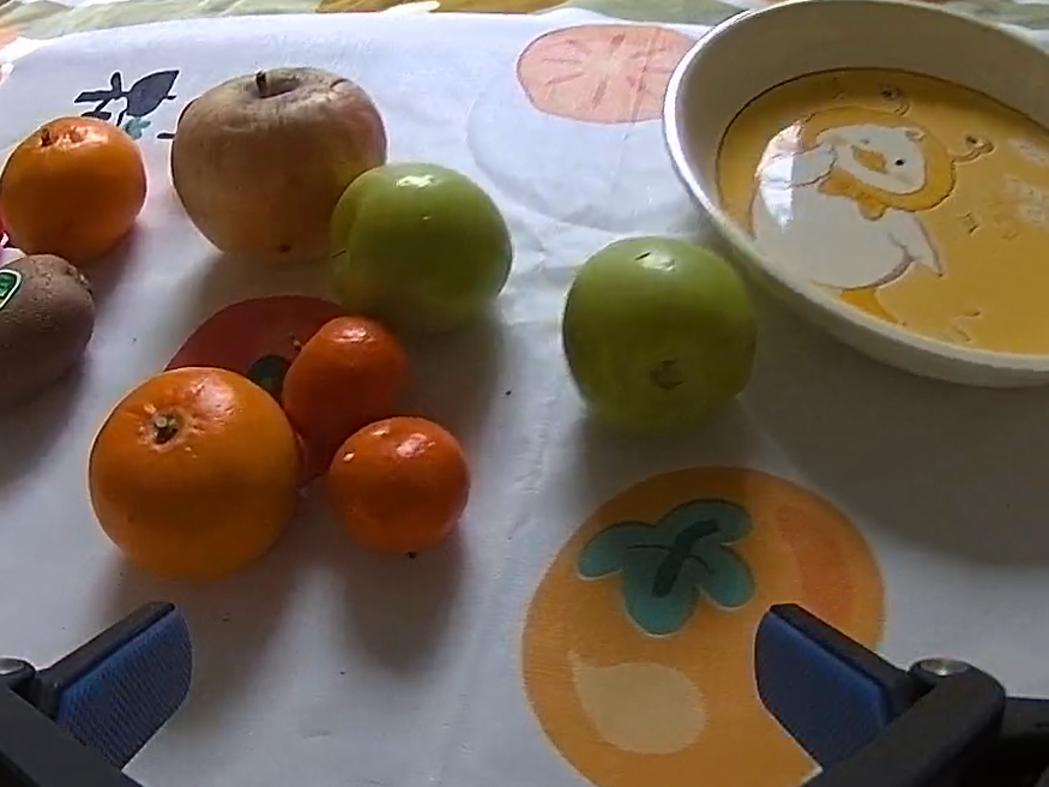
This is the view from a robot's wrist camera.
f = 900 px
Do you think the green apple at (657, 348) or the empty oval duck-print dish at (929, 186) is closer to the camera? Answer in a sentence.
Of the empty oval duck-print dish at (929, 186) and the green apple at (657, 348), the one nearer the lens is the green apple.
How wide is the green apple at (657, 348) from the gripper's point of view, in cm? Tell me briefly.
The width of the green apple at (657, 348) is 5.0 centimeters.
